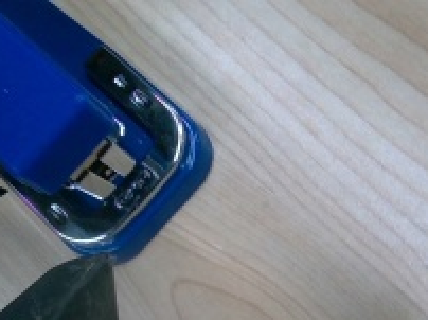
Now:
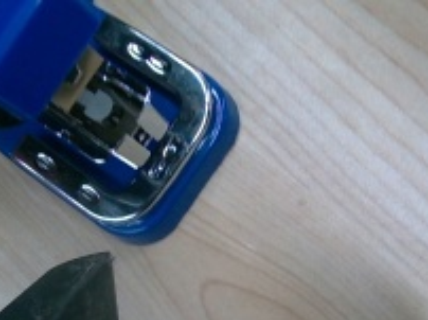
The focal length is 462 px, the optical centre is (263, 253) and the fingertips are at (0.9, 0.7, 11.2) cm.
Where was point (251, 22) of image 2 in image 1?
[217, 35]
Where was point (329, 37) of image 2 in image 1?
[291, 48]
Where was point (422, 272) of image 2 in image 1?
[380, 268]
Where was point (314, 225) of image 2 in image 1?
[278, 226]
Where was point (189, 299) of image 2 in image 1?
[160, 298]
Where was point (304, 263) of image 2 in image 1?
[268, 262]
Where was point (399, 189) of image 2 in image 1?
[358, 190]
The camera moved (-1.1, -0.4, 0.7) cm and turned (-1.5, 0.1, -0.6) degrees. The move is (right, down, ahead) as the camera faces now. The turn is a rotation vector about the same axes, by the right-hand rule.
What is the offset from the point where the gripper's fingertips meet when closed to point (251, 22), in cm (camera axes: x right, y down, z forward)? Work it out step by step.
Match in image 1: (217, 35)
Lens distortion: small
With the camera's turn undone = (217, 35) rotated by (1.5, -0.1, 0.6) degrees = (218, 20)
Parallax in x = 218 − 251 = -33 px
Pixels from centre = 218 − 263 = -45 px
Depth = (focal length × move right − pixels from centre × move ahead) ÷ parallax = (462 × (-1.1) − (-45) × 0.7) ÷ (-33) = (-508.2 − (-31.5)) ÷ (-33) = -476.7 ÷ (-33) = 14.4 cm
Right of the camera = (x − centre x) × depth ÷ focal length = (251 − 263) × 14.4 ÷ 462 = -0.4 cm
Down from the camera = (y − centre y) × depth ÷ focal length = (22 − 253) × 14.4 ÷ 462 = -7.2 cm
From the fingertips = (right, down, depth) − fingertips = (-0.4, -7.2, 14.4) − (0.9, 0.7, 11.2) = (-1.3, -7.9, 3.2) cm
Between the fingers? no
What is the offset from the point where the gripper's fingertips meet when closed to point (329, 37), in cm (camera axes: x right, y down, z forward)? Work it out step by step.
Match in image 1: (291, 48)
Lens distortion: small
With the camera's turn undone = (291, 48) rotated by (1.5, -0.1, 0.6) degrees = (293, 34)
Parallax in x = 293 − 329 = -36 px
Pixels from centre = 293 − 263 = 30 px
Depth = (focal length × move right − pixels from centre × move ahead) ÷ parallax = (462 × (-1.1) − 30 × 0.7) ÷ (-36) = (-508.2 − 21) ÷ (-36) = -529.2 ÷ (-36) = 14.7 cm
Right of the camera = (x − centre x) × depth ÷ focal length = (329 − 263) × 14.7 ÷ 462 = 2.1 cm
Down from the camera = (y − centre y) × depth ÷ focal length = (37 − 253) × 14.7 ÷ 462 = -6.9 cm
From the fingertips = (right, down, depth) − fingertips = (2.1, -6.9, 14.7) − (0.9, 0.7, 11.2) = (1.2, -7.6, 3.5) cm
Between the fingers? no
